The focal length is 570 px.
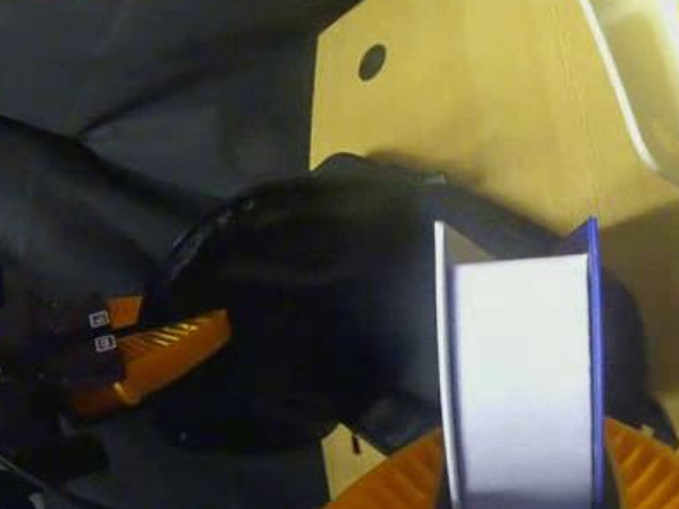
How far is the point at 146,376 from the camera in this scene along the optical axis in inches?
11.36

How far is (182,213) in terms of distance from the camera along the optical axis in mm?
1062

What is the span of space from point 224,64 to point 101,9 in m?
0.271

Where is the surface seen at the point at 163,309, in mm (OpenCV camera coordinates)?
(-103, 37, 312)

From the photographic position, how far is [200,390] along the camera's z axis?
1.130 ft

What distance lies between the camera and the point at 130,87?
0.935 metres

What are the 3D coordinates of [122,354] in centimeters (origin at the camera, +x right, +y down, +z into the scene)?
(-12.2, 6.2, 28.6)

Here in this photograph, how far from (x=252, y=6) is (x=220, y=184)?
18.41 inches

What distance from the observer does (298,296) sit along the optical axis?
0.353 metres

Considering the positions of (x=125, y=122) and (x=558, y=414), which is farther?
(x=125, y=122)

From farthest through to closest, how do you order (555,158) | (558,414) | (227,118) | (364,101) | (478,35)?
(227,118) → (364,101) → (478,35) → (555,158) → (558,414)

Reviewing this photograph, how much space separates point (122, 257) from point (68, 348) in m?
0.709

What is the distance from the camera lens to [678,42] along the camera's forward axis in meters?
0.340

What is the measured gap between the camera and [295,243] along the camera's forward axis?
333mm

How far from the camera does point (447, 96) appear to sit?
0.576 m

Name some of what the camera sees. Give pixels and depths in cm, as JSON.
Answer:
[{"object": "schoolbag", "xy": [331, 305], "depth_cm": 37.1}, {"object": "book", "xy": [523, 461], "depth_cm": 11.3}]

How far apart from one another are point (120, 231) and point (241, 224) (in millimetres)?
742

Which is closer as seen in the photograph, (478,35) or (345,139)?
(478,35)
